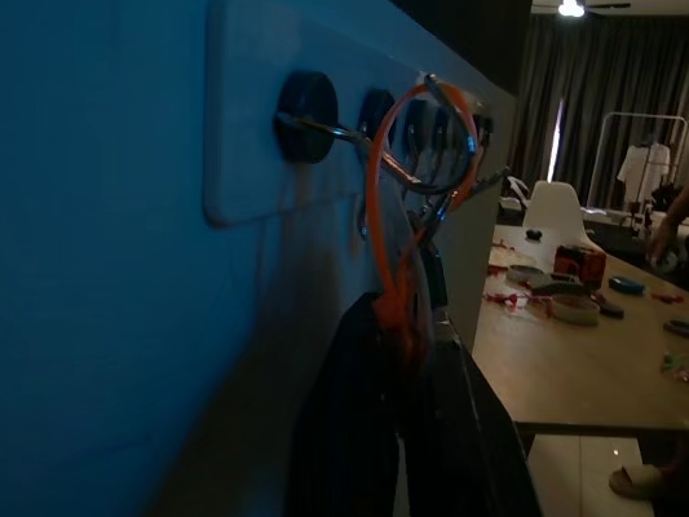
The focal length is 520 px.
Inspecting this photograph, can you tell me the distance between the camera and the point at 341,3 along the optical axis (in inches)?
4.59

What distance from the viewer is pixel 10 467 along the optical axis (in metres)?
0.067

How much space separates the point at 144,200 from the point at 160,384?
0.103 feet

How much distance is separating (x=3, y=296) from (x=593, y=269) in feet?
3.595

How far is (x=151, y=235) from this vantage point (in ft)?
0.254

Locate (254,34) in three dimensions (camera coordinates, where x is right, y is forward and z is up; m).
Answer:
(-0.015, 0.085, 0.038)

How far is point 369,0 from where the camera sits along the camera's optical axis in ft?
0.432

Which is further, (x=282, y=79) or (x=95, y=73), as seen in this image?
(x=282, y=79)

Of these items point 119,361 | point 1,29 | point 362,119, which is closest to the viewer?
point 1,29

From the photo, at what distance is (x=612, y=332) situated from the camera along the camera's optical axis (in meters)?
0.876

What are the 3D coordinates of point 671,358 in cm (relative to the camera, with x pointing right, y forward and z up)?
(51.9, 80.6, -15.9)

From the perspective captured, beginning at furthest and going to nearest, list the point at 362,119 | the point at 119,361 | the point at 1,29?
1. the point at 362,119
2. the point at 119,361
3. the point at 1,29

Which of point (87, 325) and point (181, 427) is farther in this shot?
point (181, 427)

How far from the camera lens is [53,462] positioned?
0.072 metres

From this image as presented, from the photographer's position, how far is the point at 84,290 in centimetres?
6.9

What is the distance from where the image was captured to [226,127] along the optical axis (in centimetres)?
8.4

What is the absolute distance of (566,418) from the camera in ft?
2.047

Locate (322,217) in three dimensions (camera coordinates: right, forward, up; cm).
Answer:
(-0.5, 12.9, 1.0)

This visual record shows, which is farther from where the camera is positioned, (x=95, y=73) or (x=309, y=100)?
(x=309, y=100)

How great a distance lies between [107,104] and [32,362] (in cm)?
3.5

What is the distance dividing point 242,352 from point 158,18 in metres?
0.064

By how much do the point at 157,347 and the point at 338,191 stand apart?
0.064m
